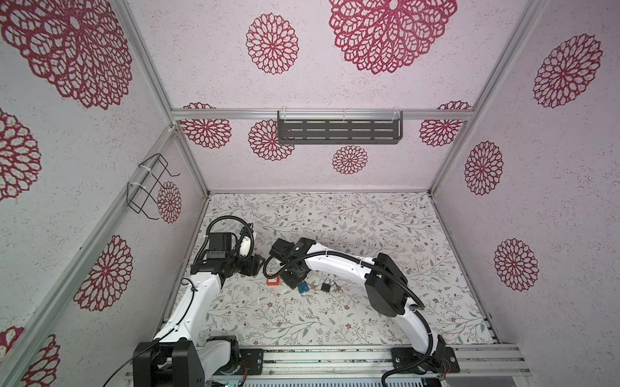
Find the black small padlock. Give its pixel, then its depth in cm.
(326, 288), 91.5 cm
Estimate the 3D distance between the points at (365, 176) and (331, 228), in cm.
34.0
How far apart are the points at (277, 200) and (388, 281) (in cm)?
75.8
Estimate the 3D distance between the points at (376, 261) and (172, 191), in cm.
86.4
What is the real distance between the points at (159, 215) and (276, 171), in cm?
53.7
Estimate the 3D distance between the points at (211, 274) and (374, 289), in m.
0.375
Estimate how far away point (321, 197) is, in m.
1.217
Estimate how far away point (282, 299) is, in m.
0.888
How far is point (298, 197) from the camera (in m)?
1.220
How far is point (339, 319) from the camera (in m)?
0.845
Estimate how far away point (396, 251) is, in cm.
102.5
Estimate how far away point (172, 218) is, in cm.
98.8
